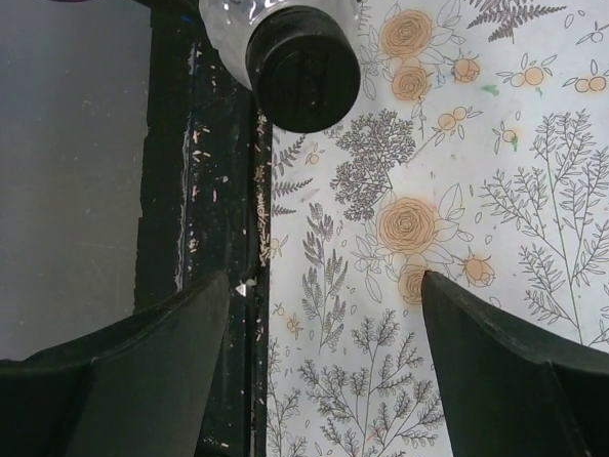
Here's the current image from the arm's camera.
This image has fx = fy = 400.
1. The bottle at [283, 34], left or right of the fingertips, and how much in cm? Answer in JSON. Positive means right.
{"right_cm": -1.0}
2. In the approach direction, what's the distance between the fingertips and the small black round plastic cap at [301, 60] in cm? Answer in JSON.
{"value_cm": 1.9}
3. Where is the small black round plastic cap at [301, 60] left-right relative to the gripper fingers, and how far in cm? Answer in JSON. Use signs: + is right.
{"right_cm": -0.6}
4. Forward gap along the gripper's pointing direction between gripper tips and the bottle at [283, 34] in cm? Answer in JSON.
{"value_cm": 2.3}
